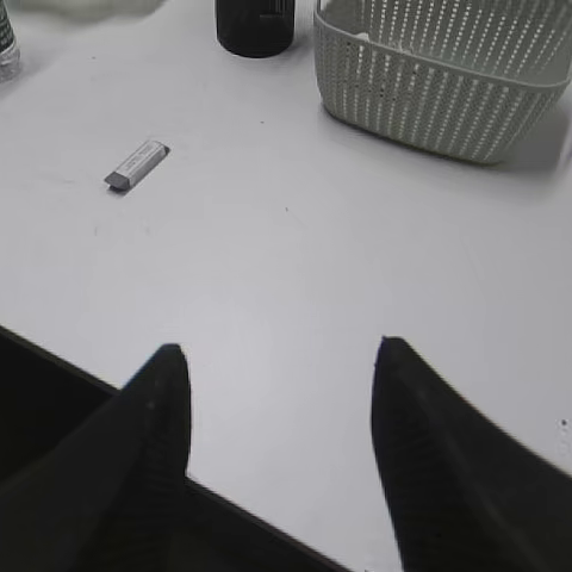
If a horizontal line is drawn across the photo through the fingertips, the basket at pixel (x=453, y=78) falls above it.
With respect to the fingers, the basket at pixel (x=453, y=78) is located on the right.
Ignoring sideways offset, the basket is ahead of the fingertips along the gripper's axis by 13.3 inches.
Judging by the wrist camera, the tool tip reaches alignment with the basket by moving up.
